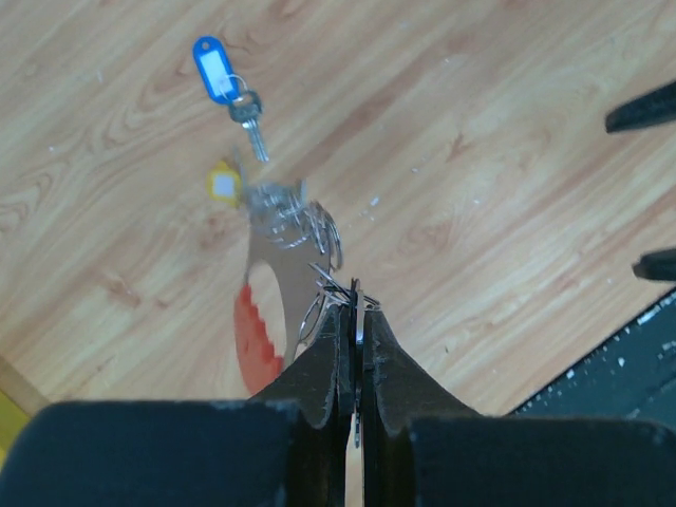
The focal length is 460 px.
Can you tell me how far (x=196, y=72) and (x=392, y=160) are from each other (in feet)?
0.512

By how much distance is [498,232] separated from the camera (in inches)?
13.94

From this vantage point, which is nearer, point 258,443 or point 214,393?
point 258,443

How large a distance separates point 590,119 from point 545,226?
0.087m

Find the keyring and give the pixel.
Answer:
[327, 235]

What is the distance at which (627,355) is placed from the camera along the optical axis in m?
0.368

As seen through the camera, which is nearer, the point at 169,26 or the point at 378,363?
the point at 378,363

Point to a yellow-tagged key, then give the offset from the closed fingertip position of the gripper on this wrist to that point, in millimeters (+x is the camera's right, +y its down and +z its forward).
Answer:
(224, 183), offset (-92, -72, 201)

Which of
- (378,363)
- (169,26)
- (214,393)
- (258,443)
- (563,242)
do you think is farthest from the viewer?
(214,393)

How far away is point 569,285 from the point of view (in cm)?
36.1

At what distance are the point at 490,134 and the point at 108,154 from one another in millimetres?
287

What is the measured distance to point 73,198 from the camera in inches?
13.92

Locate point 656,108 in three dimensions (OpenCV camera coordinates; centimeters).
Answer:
(7.3, -3.4, 10.1)

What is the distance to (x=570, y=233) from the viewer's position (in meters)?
0.354

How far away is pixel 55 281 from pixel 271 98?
0.724 ft

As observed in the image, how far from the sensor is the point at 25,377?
0.379 metres

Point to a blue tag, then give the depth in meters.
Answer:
[213,70], 0.332 meters

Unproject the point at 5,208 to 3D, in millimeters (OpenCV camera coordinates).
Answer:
(-251, -34, 355)

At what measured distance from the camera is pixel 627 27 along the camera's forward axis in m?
0.326

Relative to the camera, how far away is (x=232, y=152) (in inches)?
13.63
